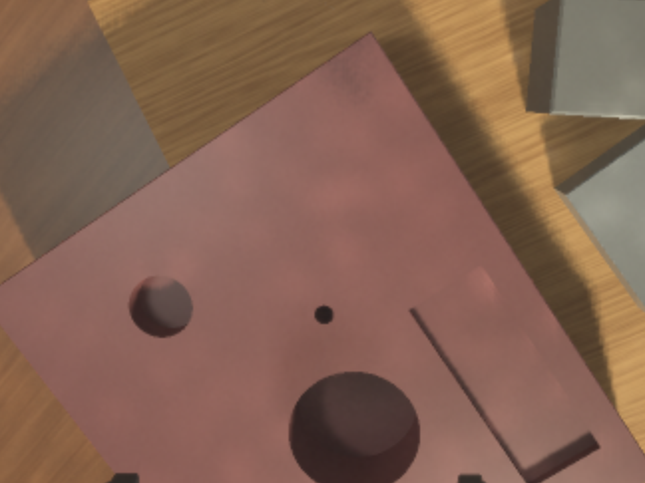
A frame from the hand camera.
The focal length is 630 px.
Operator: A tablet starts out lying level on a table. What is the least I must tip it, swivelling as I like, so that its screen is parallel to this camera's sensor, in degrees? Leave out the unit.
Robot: 14
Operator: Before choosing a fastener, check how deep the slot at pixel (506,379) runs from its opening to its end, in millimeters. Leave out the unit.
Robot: 4
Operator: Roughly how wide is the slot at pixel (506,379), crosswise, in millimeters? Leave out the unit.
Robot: 30
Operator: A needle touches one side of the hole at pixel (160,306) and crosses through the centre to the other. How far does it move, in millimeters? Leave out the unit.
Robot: 23
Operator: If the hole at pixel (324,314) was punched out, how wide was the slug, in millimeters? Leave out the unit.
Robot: 7
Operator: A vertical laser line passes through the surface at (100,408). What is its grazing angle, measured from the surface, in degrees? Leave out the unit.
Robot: 90
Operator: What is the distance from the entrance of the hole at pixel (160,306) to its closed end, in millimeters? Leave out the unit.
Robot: 10
